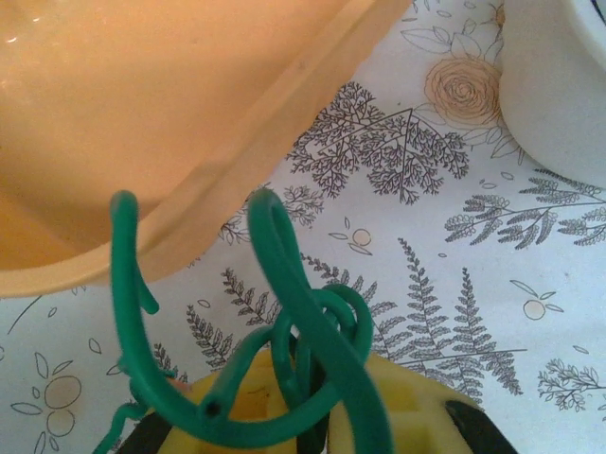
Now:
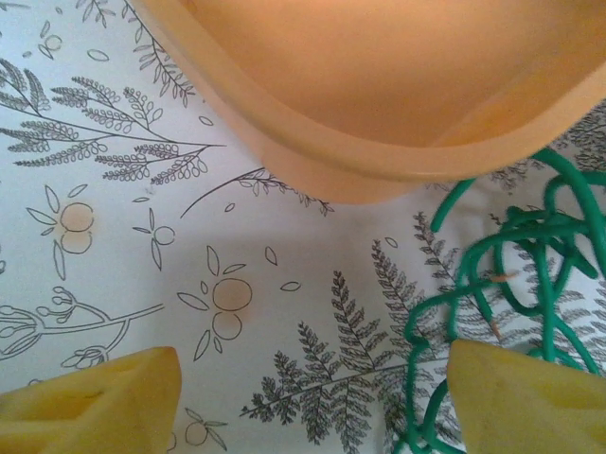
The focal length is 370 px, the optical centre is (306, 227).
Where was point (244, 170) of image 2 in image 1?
hidden
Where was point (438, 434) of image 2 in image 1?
out of view
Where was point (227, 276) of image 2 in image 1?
[56, 376]
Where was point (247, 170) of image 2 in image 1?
hidden
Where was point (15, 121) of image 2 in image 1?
out of view
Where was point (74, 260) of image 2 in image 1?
out of view
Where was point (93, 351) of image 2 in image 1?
out of view
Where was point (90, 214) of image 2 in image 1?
out of view
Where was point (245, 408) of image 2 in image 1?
out of view
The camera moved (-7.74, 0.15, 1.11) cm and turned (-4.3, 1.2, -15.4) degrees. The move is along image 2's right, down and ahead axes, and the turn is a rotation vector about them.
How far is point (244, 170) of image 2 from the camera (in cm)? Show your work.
Match in image 1: hidden, so can't triangulate
Depth ≈ 13.1 cm
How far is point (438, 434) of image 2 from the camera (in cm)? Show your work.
Match in image 1: out of view, so can't triangulate
Depth ≈ 11.9 cm
